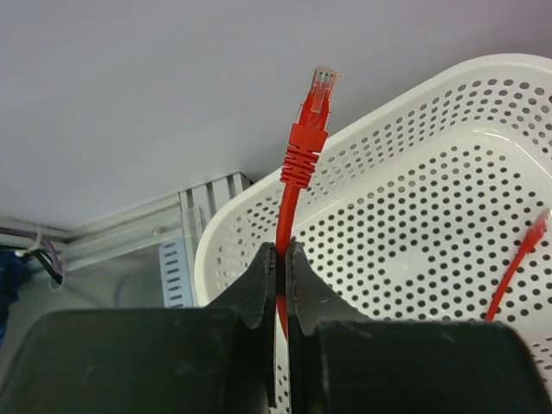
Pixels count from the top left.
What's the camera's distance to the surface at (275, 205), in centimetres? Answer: Estimated at 34 cm.
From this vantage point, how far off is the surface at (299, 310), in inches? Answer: Roughly 3 in from the viewpoint.
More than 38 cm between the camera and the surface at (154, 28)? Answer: No.
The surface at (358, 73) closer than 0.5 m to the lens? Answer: Yes.
